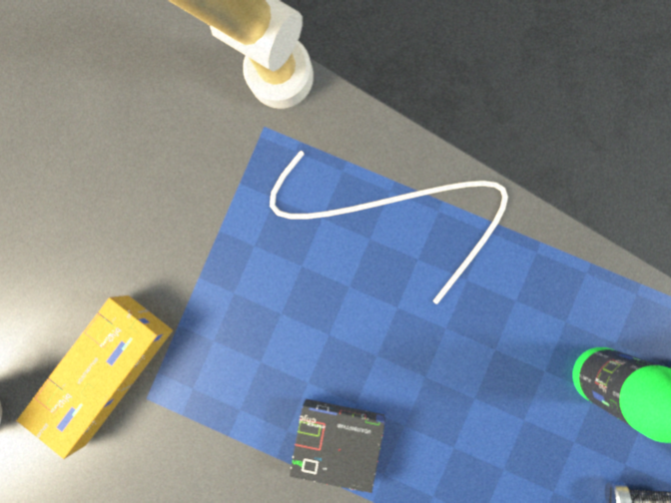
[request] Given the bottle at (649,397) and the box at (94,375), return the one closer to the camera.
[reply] the bottle
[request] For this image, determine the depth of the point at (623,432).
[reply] approx. 53.0 cm
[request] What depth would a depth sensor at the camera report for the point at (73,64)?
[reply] approx. 58.5 cm
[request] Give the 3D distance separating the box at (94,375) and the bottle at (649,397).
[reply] approx. 51.3 cm
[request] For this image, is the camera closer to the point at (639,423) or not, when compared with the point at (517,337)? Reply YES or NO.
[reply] YES
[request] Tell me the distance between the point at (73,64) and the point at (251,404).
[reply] approx. 43.0 cm
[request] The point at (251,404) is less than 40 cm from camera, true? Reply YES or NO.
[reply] NO
